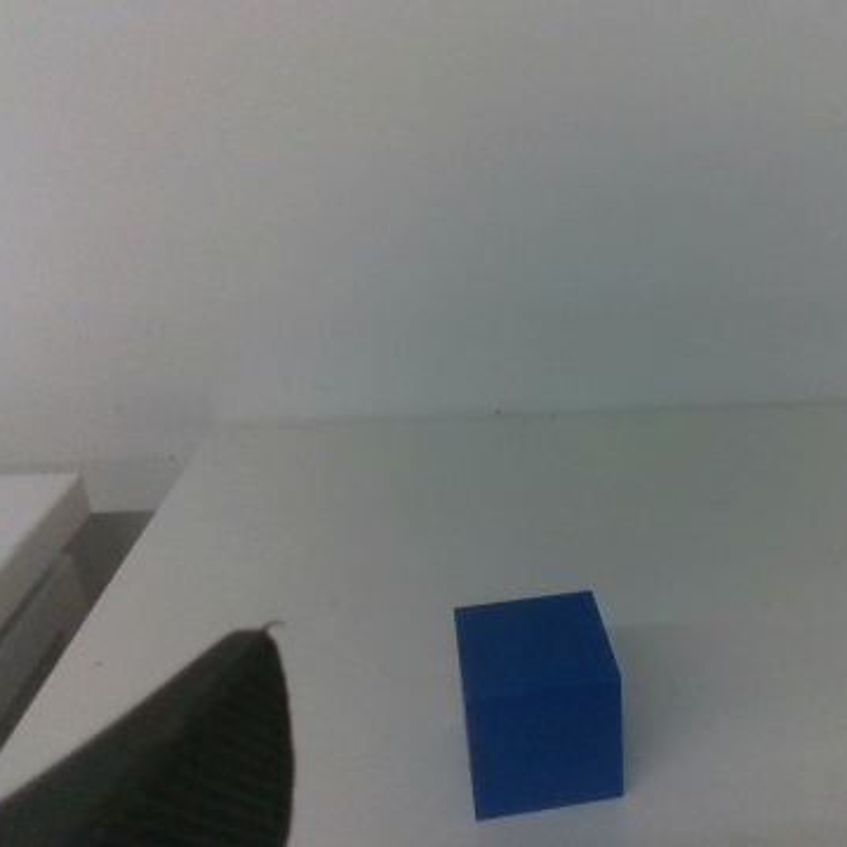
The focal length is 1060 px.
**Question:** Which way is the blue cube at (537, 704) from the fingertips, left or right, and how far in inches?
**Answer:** Left 0.6 in.

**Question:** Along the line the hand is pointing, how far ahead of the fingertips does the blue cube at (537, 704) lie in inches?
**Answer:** 6.9 in.

